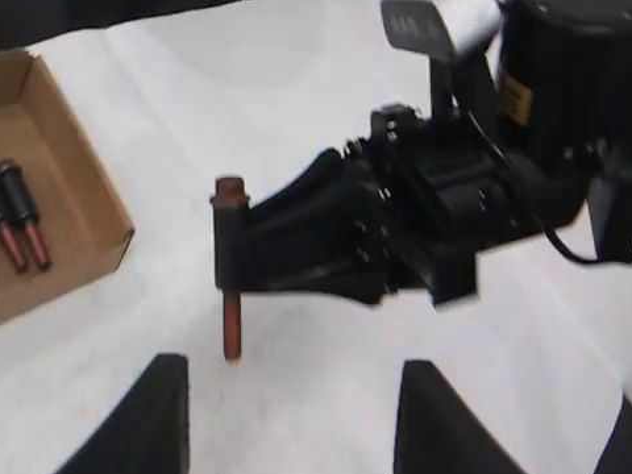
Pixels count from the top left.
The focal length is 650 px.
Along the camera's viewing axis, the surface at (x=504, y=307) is 62.0 centimetres out.
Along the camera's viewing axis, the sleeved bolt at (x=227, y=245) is 27.4 centimetres out.
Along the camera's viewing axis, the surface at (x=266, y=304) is 48.5 centimetres out.
